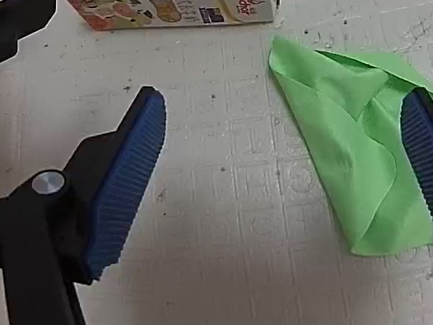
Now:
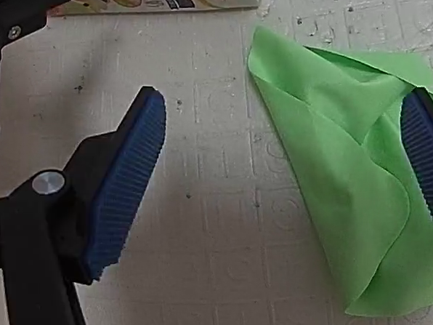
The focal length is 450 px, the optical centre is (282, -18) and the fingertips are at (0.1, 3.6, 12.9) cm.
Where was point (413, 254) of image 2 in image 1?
[400, 204]
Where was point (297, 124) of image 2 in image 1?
[309, 106]
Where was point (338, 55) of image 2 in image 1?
[338, 55]
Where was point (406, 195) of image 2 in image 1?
[393, 159]
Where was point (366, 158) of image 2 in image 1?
[362, 132]
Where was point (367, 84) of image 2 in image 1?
[361, 75]
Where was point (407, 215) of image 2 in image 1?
[395, 173]
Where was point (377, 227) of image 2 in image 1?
[372, 183]
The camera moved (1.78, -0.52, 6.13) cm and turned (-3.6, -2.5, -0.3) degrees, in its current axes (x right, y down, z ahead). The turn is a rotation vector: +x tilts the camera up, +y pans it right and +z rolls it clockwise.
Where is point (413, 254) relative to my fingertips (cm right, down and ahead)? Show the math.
Same point in image 1: (400, 204)
Lens distortion: too large to triangulate
Depth by eye: about 14.5 cm
Right of the camera: about 5.0 cm
Down from the camera: about 10.5 cm
From the fingertips = (right, down, depth) - fingertips = (5.0, 10.5, 14.5) - (0.1, 3.6, 12.9) = (4.9, 6.9, 1.6) cm
If I closed now, would that point be between the fingertips? no
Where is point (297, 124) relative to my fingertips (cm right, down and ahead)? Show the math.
Same point in image 1: (309, 106)
Lens distortion: small
With the camera's turn undone = (309, 106) rotated by (3.6, 2.5, 0.3) degrees = (328, 77)
Parallax in y = 77 - 124 = -47 px
Pixels from centre = 77 - (-18) = 95 px
Depth = (focal length * move down - pixels from centre * move ahead) / parallax = (450 * (-0.52) - 95 * 6.13) / (-47) = (-234 - 582.35) / (-47) = -816.35 / (-47) = 17.4 cm
Right of the camera: about 0.6 cm
Down from the camera: about 5.7 cm
From the fingertips = (right, down, depth) - fingertips = (0.6, 5.7, 17.4) - (0.1, 3.6, 12.9) = (0.5, 2.1, 4.5) cm
If I closed now, would that point be between the fingertips? no
